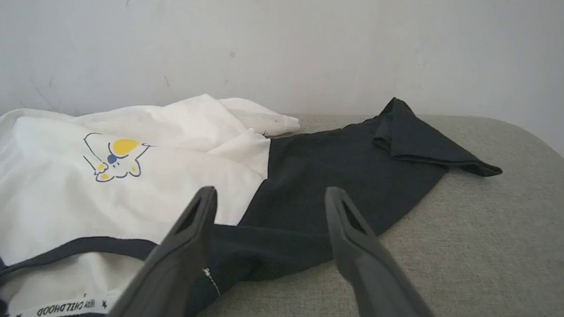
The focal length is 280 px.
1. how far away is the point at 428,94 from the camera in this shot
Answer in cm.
48.7 centimeters.
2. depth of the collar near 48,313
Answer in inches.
6.7 inches.
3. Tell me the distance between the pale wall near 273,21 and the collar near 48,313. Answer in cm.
41.9 centimeters.
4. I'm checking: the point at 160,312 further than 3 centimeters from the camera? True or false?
True.
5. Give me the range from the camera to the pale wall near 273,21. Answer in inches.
16.7 inches.
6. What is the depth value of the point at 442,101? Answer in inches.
19.5 inches.
